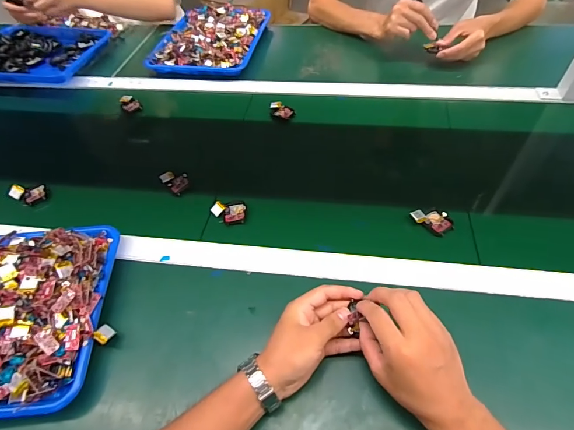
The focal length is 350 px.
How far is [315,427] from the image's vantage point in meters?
0.378

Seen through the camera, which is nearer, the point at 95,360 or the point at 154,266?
the point at 95,360

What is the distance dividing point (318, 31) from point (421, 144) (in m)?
0.434

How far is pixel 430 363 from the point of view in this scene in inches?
12.45

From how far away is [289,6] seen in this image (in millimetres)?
2196

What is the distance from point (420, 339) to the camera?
0.316 meters

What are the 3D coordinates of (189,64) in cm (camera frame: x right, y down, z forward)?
(-22.0, -34.2, 80.7)

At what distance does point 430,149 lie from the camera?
3.390 ft

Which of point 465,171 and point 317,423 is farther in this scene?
point 465,171

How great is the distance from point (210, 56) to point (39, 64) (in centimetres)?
40.7

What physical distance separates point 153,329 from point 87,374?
8.4 centimetres

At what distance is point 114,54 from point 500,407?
1078 mm

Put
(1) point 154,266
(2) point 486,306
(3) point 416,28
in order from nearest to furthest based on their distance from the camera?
(2) point 486,306 → (1) point 154,266 → (3) point 416,28

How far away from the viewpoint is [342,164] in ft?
2.826

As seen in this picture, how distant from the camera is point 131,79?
0.798 meters

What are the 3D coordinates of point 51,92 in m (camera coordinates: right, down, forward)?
(-0.538, -0.280, 0.822)

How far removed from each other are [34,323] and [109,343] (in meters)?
0.090

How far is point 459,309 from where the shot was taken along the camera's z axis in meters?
0.433

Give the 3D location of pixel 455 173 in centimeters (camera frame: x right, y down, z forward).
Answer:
(50.6, -12.3, 103.5)

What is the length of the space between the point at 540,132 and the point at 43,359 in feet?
3.170

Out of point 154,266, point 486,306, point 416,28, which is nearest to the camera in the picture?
point 486,306

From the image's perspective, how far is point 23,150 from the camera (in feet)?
5.210

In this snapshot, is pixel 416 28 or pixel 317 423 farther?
pixel 416 28
